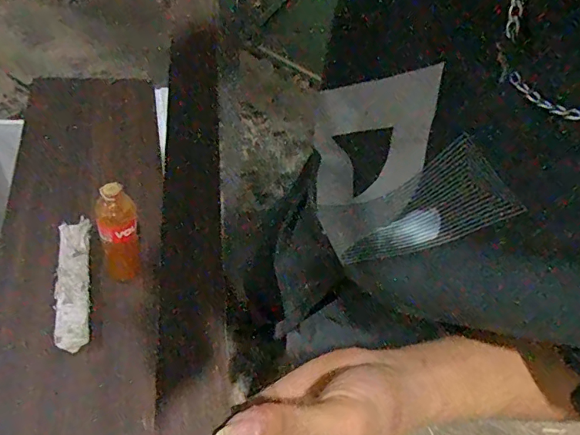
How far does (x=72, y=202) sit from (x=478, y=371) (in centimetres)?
89.4

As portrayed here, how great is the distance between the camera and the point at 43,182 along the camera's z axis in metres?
0.94

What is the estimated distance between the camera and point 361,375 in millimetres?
240

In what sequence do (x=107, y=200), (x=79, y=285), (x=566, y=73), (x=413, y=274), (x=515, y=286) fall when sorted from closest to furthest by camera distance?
(x=566, y=73) → (x=515, y=286) → (x=413, y=274) → (x=107, y=200) → (x=79, y=285)

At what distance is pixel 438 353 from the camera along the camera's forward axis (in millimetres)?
291

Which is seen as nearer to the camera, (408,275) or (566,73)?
(566,73)

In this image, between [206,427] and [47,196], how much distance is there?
0.88 meters

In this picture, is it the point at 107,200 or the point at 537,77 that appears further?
the point at 107,200

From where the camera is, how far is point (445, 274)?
313 mm

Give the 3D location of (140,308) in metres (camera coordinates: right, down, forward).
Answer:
(-0.283, 0.172, 0.844)

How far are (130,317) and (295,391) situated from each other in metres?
0.66

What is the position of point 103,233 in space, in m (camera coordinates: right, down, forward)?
(-0.318, 0.028, 0.757)

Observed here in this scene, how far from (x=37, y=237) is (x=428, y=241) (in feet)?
2.84

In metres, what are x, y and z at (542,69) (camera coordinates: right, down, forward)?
(0.110, -0.065, 0.195)

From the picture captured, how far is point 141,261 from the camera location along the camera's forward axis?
0.88 m

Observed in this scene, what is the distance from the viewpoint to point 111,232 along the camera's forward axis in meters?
0.76

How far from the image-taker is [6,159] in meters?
1.22

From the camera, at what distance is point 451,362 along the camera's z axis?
0.28 metres

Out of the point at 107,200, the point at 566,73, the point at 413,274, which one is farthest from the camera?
the point at 107,200

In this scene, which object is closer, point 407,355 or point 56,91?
point 407,355

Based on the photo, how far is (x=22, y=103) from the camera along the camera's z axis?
2.32 metres

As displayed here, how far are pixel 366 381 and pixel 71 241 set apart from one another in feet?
2.62
